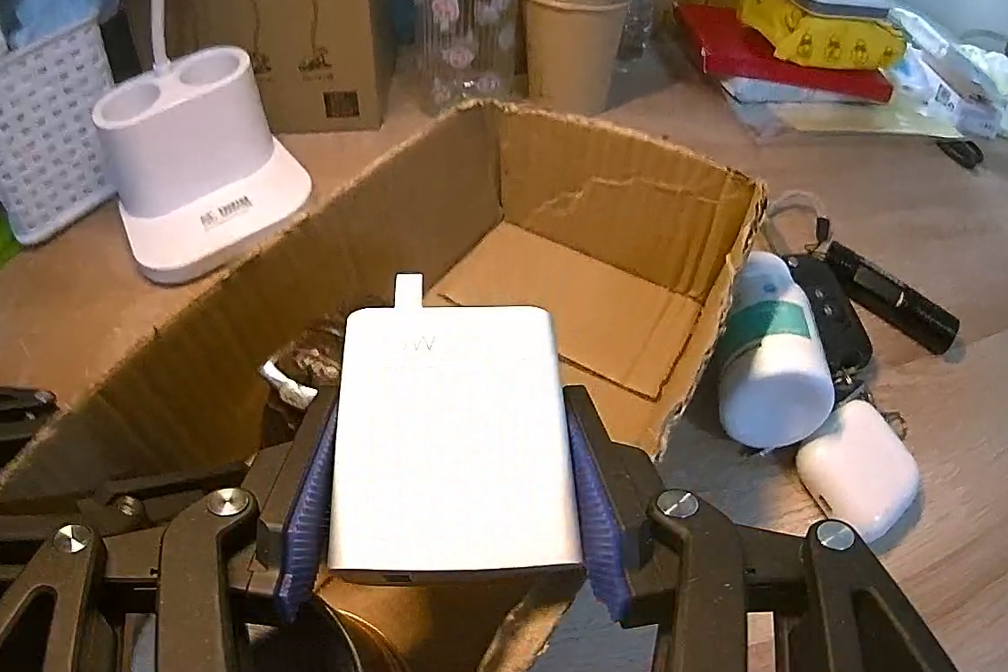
Prompt: How much distance separates the camera from the cardboard box at (x=601, y=198)? Answer in centimetres. If something is missing from the image, reply "None".
Response: 22.3

Prompt: Can the camera see the white charger right now?
Response: yep

